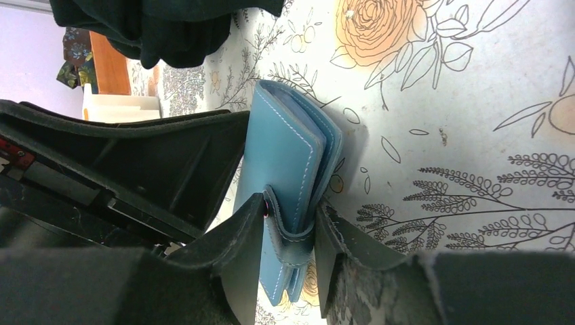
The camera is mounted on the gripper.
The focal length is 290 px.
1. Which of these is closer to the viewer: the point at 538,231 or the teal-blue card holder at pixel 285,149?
That's the point at 538,231.
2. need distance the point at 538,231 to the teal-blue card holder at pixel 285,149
Somewhere around 9.2 cm.
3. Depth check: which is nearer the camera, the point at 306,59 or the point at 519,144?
The point at 519,144 is nearer.
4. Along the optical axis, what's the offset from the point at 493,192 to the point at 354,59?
By about 3.7 cm.
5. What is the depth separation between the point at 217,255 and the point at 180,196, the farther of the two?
7.9 cm, approximately.
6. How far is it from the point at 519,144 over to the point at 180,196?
roughly 14.3 cm
